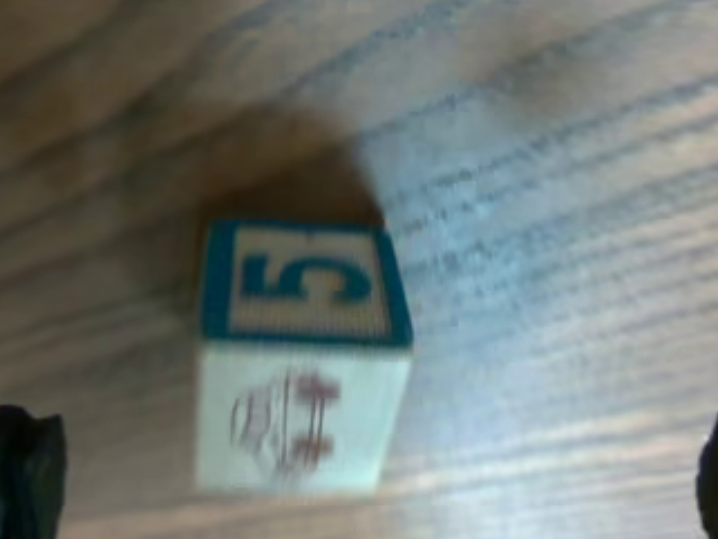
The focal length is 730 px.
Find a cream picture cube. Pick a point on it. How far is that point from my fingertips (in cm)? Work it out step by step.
Where the fingertips would meet: pixel (346, 451), depth ≈ 9.5 cm
Cream picture cube: pixel (303, 363), depth ≈ 9.7 cm
Ahead = object depth - fingertip depth = 9.7 - 9.5 = 0.2 cm
Right of the fingertips ≈ -0.6 cm
Down from the fingertips ≈ -1.1 cm
Total distance = √(ahead² + right² + down²) = √(0.2² + (-0.6)² + (-1.1)²) = 1.3 cm
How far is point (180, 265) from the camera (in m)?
0.124
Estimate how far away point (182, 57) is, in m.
0.104
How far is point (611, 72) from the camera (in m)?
0.111
